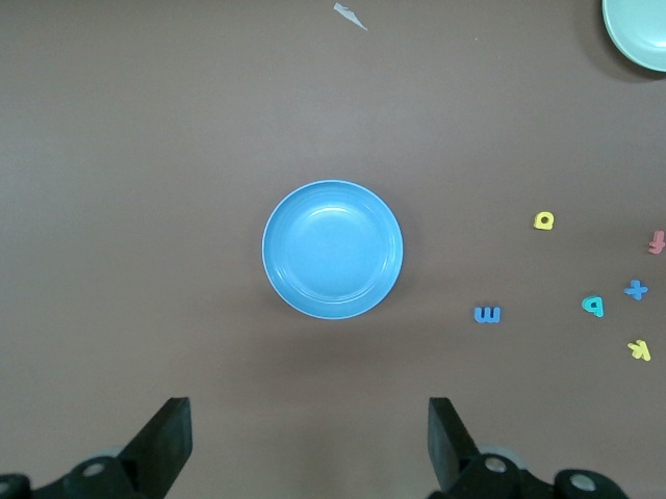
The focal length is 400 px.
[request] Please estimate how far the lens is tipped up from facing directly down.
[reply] Approx. 8°
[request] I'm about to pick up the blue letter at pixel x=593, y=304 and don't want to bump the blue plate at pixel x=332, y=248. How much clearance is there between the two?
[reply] Approx. 28 cm
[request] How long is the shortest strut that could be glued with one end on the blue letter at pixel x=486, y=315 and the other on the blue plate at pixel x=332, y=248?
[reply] Approx. 13 cm
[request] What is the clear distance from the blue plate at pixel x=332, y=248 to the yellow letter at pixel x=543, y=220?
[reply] Approx. 19 cm
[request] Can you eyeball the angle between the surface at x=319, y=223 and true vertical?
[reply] Approx. 89°
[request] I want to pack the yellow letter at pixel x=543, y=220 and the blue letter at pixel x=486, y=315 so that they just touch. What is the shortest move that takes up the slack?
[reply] Approx. 13 cm
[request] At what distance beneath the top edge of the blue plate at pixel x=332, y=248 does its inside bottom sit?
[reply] Approx. 2 cm
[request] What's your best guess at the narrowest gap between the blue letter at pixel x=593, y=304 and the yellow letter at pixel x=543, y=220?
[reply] Approx. 12 cm
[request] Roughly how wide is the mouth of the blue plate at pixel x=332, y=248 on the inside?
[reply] Approx. 18 cm
